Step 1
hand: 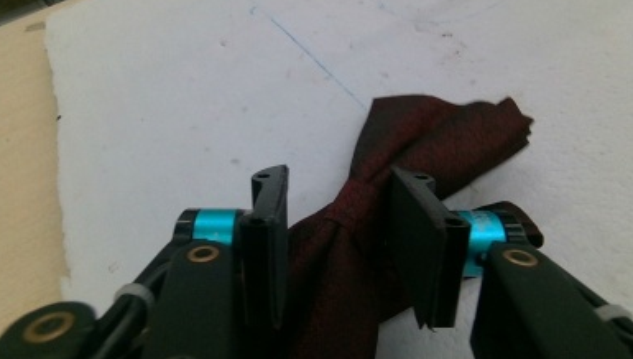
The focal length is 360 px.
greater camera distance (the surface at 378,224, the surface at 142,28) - the surface at 142,28
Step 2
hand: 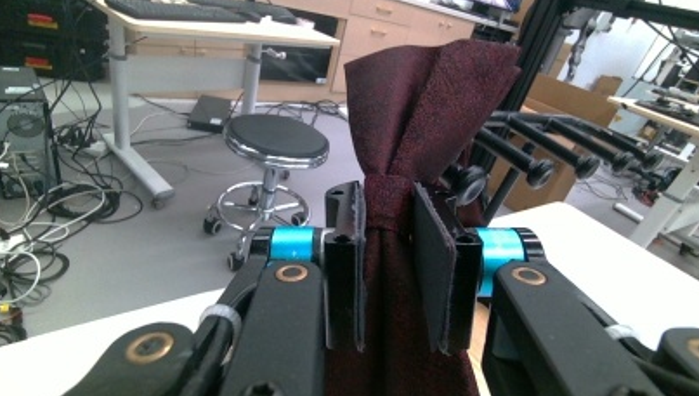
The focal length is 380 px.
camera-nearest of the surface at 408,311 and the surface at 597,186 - the surface at 408,311
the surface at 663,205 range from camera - 64 inches
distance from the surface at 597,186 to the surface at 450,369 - 127 inches
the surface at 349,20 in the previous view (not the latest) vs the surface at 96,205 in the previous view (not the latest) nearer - the surface at 96,205 in the previous view (not the latest)
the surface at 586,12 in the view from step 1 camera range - 7 inches
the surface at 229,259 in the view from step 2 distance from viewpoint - 50 inches
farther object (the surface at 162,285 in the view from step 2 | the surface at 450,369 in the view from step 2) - the surface at 162,285 in the view from step 2
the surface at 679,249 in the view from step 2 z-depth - 84 inches
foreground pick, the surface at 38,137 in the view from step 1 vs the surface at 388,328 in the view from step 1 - the surface at 388,328 in the view from step 1
